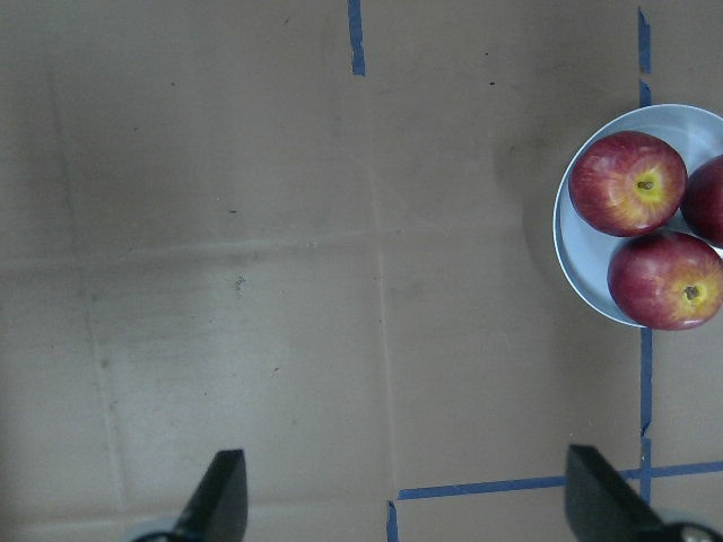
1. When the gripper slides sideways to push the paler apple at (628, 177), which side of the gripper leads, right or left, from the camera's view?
right
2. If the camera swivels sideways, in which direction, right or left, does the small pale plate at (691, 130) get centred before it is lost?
right
